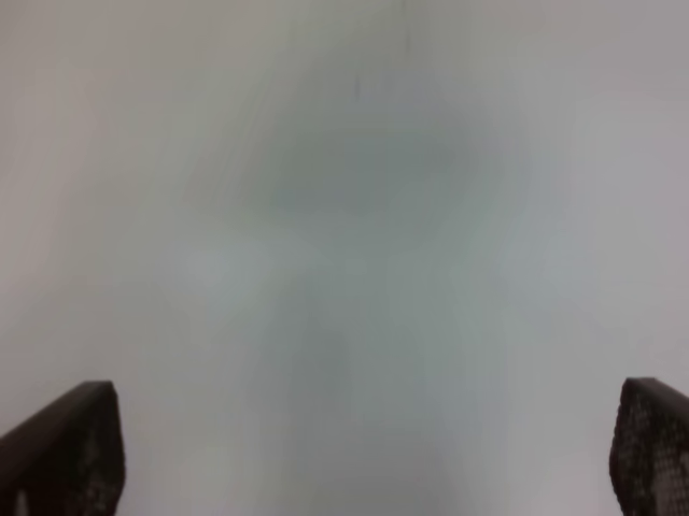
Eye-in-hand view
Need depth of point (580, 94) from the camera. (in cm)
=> 38.9 cm
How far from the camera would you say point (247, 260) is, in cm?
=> 36.0 cm
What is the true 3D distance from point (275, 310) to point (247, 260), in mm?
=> 33 mm
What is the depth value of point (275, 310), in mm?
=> 350 mm
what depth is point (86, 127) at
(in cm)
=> 38.7 cm
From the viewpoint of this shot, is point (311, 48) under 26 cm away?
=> no
